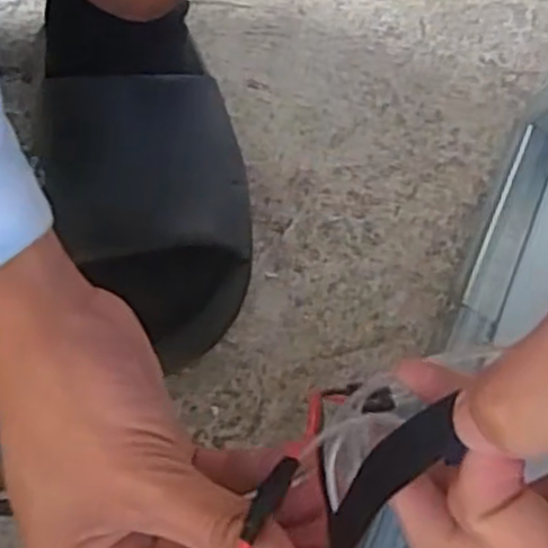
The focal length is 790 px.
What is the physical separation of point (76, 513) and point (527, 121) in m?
0.340

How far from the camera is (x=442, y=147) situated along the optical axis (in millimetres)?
490

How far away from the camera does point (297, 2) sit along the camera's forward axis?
54.7 centimetres

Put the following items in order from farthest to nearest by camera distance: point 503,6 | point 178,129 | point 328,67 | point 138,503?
point 503,6 > point 328,67 > point 178,129 > point 138,503

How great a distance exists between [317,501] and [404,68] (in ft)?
1.177

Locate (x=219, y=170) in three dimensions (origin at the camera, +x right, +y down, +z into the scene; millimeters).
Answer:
(-29, -53, 404)

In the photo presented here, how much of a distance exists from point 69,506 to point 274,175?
27.5cm

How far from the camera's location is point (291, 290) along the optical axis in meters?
0.426

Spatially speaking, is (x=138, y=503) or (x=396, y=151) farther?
(x=396, y=151)

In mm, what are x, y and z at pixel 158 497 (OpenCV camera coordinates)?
(-33, 62, 223)

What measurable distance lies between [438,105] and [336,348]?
0.189m

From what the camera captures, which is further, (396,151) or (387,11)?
(387,11)

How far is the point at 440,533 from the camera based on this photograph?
195mm

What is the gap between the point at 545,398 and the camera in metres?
0.152

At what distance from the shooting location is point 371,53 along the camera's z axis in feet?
1.737

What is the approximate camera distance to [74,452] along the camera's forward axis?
226 mm

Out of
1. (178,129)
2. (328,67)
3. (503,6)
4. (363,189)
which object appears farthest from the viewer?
(503,6)

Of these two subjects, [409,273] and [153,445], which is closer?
[153,445]

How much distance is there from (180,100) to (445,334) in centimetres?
17.7

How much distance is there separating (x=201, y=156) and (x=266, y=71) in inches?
5.18

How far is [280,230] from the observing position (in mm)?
446

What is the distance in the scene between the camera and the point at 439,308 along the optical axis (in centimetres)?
42.6

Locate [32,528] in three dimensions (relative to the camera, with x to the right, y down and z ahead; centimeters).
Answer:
(-7.2, 7.5, 23.1)
